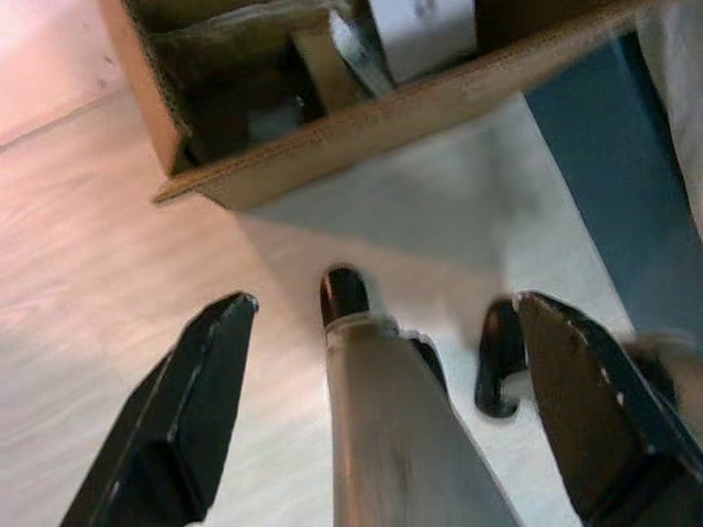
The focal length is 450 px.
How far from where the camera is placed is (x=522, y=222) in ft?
2.11

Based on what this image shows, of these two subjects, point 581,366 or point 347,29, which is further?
point 347,29

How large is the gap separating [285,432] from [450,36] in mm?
554

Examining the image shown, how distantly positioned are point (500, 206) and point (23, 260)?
2.177ft

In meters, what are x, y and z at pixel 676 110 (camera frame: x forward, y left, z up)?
(0.513, -0.372, 0.176)

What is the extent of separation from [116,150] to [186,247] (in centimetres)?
16.5

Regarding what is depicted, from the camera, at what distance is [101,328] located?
2.013ft

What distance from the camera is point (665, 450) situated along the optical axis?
0.213 ft

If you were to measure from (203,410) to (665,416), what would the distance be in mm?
75

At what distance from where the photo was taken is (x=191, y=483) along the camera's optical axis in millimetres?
73

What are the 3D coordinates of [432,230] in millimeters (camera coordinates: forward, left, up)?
(628, -109, 46)

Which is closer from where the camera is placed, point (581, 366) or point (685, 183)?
point (581, 366)

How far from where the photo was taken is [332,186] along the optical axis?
0.62 m

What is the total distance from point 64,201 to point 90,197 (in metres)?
0.04

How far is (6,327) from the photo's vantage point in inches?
23.78

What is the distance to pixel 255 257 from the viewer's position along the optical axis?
0.61 meters

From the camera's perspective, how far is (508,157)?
641 millimetres

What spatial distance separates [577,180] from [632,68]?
15.3 centimetres

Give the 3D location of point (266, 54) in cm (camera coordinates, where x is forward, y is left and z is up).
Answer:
(54.4, 10.8, 25.4)

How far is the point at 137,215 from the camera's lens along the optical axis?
615 millimetres

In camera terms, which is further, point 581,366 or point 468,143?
point 468,143
